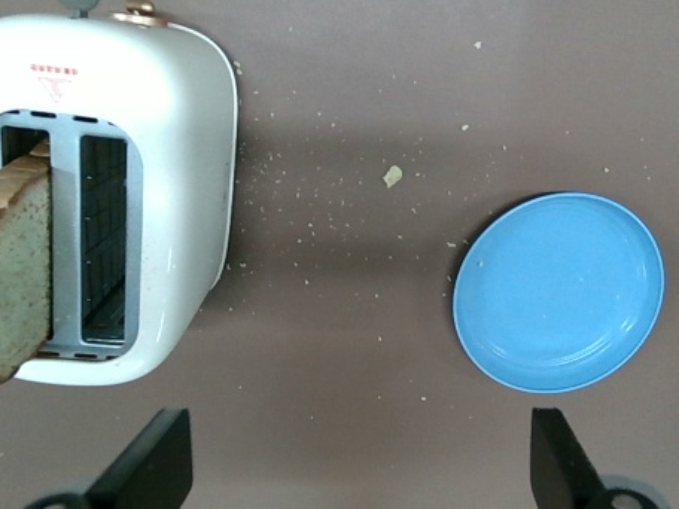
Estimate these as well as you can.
Prompt: In the wrist view, how should the gripper be shifted to sit in line with the toaster seen at <164, 122>?
Response: 12.1 centimetres left; 9.3 centimetres up

Prompt: Should the jaws be shifted right to match up with the blue plate seen at <559, 290>? True or false?
Response: True

Prompt: With 28 centimetres more along my pointing direction, would I still be short of the toaster seen at <164, 122>? True or false?
Response: False

